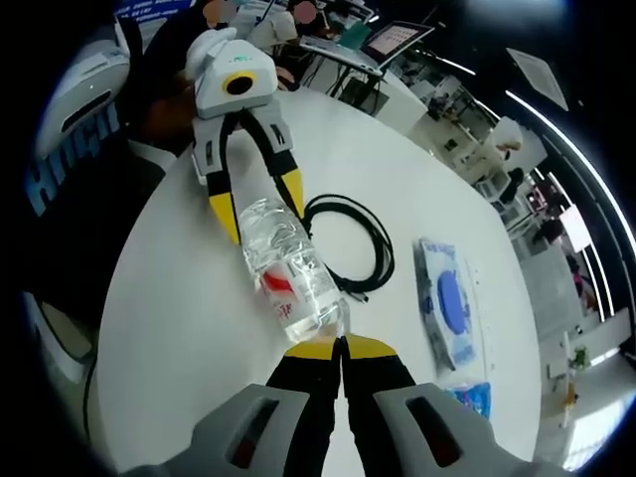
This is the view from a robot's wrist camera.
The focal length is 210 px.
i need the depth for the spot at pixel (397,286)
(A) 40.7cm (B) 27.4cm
B
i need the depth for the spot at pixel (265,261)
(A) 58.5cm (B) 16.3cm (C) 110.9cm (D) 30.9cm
B
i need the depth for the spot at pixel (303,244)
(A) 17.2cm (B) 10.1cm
A
